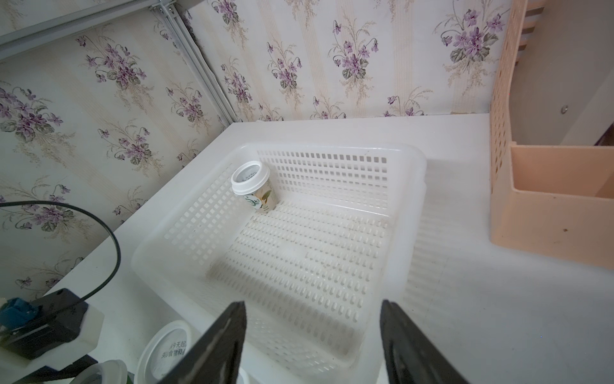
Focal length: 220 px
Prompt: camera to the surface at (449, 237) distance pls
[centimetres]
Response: 28.7

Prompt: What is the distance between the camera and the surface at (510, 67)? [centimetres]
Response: 29.5

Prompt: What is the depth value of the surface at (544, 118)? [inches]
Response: 10.0

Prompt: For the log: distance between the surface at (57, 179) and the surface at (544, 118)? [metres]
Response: 0.933

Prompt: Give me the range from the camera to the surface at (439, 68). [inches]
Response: 17.8

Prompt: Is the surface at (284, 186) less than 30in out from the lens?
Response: Yes.

